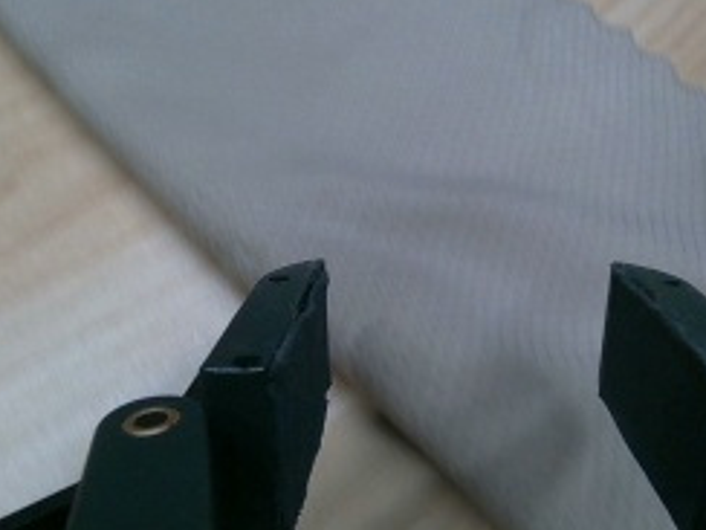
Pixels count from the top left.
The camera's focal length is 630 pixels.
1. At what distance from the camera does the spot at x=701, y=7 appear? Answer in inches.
approx. 7.1 in
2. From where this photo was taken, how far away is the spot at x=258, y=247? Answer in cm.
approx. 13.9 cm
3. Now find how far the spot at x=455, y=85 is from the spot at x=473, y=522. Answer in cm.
approx. 10.6 cm
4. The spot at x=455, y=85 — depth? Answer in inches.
approx. 6.4 in
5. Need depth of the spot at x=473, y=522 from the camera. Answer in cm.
approx. 11.5 cm
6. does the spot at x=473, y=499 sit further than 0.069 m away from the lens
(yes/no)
yes
